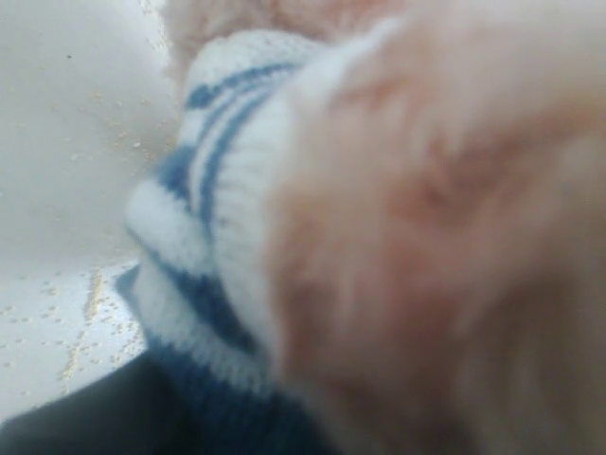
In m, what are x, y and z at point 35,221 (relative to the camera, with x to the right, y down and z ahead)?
(-0.110, 0.006, 0.195)

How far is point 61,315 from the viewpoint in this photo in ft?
0.69

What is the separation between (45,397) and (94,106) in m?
0.13

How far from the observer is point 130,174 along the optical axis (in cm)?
24.5

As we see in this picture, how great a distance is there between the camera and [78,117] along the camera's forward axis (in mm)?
211

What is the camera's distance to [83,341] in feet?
0.74

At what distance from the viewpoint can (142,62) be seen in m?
0.25

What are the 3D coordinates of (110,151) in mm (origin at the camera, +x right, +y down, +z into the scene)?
(-94, -27, 230)

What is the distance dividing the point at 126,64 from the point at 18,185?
8.4 centimetres

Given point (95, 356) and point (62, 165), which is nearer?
point (62, 165)

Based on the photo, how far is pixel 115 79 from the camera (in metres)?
0.23

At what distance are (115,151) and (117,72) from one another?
0.04m

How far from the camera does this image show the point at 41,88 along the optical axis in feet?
0.63

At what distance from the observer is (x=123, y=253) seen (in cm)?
24.5

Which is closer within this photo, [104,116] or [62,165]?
[62,165]

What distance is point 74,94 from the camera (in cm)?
20.8

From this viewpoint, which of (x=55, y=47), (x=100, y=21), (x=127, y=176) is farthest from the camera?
(x=127, y=176)

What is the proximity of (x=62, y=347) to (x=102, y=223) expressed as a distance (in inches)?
2.32

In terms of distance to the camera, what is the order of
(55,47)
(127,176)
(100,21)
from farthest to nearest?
(127,176) → (100,21) → (55,47)

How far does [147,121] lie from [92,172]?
0.05m

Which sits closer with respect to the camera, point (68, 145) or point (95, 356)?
point (68, 145)

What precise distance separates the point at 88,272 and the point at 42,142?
0.213 ft

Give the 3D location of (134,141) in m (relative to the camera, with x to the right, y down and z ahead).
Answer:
(-0.087, -0.034, 0.246)
